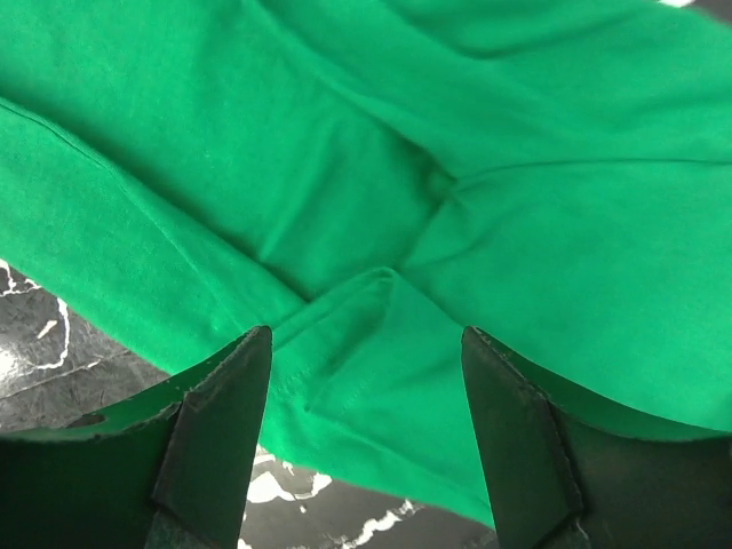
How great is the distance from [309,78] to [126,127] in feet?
0.243

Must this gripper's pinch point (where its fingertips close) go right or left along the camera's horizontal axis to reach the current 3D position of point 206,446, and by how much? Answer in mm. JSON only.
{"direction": "left", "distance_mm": 32}

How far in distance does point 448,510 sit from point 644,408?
0.351ft

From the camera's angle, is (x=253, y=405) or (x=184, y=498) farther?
(x=253, y=405)

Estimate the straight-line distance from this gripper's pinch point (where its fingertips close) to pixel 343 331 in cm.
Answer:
4.4

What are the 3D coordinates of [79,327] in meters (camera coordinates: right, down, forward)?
(-0.128, 0.021, 0.196)

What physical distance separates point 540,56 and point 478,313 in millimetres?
107

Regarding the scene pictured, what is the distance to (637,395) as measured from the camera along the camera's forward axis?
8.09 inches

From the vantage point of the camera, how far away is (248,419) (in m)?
0.122

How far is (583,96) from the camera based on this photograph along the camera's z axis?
179 mm

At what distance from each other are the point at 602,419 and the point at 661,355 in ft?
0.521

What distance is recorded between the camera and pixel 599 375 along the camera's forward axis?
0.199 meters

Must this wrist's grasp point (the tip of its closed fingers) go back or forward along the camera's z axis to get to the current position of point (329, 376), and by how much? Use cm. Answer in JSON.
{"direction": "forward", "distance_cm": 4.4}

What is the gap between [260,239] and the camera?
186 millimetres

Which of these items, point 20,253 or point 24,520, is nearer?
point 24,520

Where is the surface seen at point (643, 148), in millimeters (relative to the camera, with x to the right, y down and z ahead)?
(115, -55, 187)

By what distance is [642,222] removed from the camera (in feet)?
0.632

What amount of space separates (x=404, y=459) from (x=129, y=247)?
0.149m

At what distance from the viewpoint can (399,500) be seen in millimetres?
224

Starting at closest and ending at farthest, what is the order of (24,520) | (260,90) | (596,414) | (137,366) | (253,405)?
(24,520), (596,414), (253,405), (260,90), (137,366)

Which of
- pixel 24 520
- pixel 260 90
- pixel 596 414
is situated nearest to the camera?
pixel 24 520

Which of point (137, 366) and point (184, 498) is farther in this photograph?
point (137, 366)

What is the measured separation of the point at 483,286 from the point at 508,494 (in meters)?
0.103

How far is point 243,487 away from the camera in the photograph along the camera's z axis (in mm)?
116

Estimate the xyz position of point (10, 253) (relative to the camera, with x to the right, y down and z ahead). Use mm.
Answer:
(-144, -10, 178)

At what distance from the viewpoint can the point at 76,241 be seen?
17.8 centimetres

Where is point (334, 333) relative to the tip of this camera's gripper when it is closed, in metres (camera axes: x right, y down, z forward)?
(-0.014, 0.004, 0.042)
